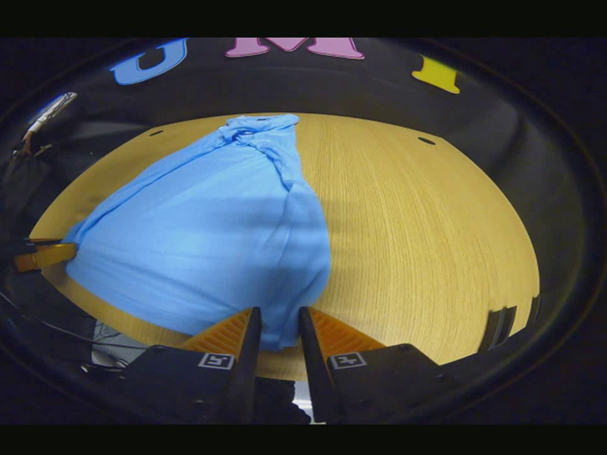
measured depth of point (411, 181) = 27.3cm
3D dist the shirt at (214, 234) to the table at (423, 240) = 23.4cm
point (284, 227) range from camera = 18.7cm
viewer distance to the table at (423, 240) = 19.1cm
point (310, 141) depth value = 33.8cm
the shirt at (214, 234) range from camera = 17.9cm
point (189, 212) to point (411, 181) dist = 33.5cm
